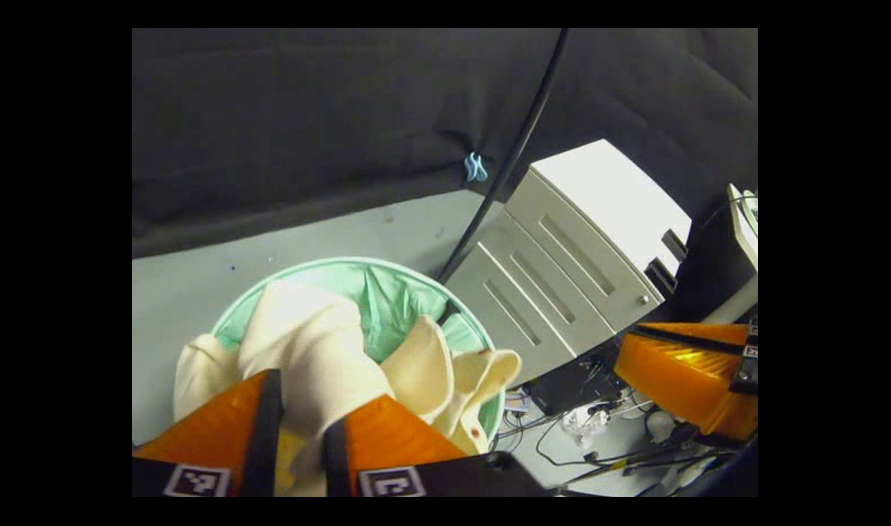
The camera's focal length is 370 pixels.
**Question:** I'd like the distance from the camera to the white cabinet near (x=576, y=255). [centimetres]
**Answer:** 60.7 centimetres

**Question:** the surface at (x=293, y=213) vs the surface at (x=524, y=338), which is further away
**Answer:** the surface at (x=293, y=213)

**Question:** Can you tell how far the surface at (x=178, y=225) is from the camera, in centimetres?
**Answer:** 74.3 centimetres

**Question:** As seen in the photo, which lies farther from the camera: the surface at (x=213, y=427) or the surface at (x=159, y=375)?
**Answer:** the surface at (x=159, y=375)

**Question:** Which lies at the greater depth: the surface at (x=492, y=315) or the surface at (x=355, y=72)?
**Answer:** the surface at (x=492, y=315)

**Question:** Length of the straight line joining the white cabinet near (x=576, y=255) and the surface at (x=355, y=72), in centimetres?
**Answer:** 58.8 centimetres

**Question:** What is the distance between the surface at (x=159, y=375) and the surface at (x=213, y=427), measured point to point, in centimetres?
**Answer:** 83.4 centimetres

